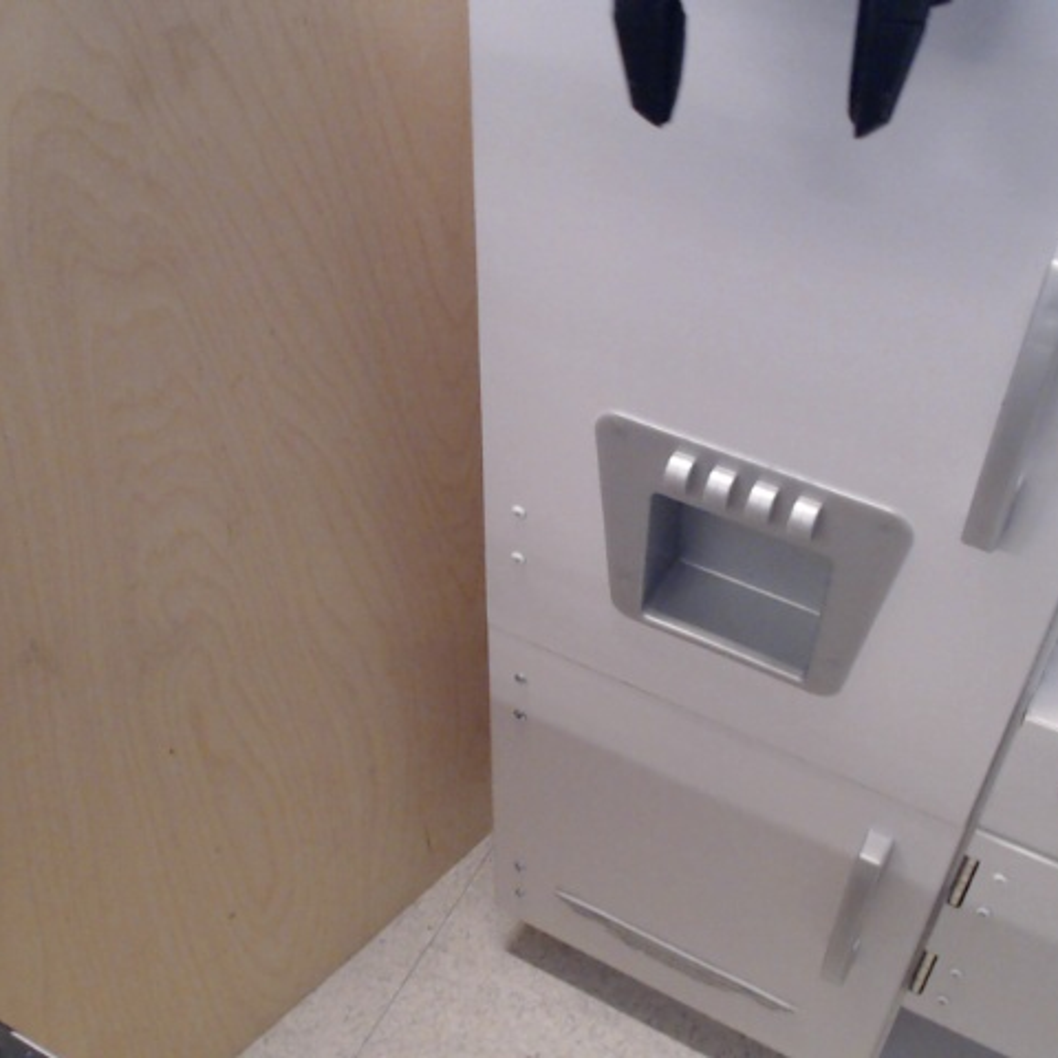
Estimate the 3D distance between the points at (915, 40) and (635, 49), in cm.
7.1
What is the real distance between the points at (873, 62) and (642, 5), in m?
0.061
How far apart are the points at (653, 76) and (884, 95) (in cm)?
6.1
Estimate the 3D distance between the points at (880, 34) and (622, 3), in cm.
6.6
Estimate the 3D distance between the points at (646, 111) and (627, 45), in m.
0.021
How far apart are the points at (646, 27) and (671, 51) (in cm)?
1.8
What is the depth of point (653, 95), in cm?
36.6
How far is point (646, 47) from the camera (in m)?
0.355
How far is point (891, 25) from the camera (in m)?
0.336
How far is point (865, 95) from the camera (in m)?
0.353
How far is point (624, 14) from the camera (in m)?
0.349
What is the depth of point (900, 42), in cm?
33.9
